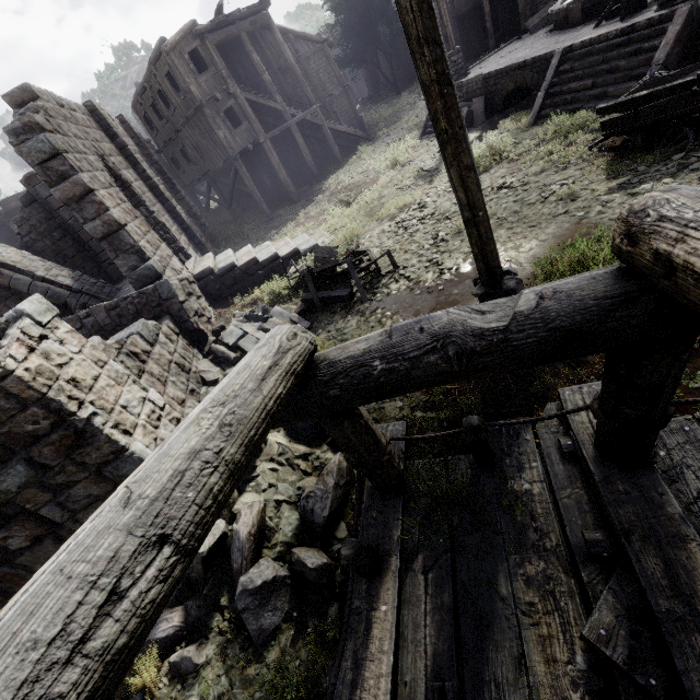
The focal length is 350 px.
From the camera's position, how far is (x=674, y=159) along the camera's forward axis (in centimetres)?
692

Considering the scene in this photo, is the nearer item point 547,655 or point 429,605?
point 547,655

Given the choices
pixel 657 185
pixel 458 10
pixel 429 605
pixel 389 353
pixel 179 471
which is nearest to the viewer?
pixel 179 471

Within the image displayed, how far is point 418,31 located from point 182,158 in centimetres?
2676

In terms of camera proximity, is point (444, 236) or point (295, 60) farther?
point (295, 60)

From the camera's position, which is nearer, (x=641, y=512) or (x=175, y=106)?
(x=641, y=512)

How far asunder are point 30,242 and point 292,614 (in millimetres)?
23237

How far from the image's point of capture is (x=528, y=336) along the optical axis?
6.88ft

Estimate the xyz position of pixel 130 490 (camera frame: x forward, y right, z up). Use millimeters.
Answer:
(1315, -824, -528)

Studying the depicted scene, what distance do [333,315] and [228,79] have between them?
61.1 ft

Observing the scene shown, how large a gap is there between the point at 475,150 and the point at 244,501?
13.0m

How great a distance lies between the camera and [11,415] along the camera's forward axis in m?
3.44

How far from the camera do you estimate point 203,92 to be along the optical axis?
18.9m

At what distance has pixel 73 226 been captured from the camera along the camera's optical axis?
18.2 metres

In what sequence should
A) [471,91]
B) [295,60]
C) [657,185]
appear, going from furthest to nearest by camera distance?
[295,60], [471,91], [657,185]

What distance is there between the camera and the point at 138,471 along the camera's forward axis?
1.39 metres

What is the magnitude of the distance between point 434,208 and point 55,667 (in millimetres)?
11765

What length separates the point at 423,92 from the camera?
342 cm

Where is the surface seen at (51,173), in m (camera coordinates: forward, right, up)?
(8.23, -7.01, 4.15)

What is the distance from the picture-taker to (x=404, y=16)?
122 inches

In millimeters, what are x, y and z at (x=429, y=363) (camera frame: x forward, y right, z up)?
(2340, 530, -91)

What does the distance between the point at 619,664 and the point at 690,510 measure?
1365mm

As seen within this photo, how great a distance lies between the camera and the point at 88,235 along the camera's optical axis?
60.9 ft
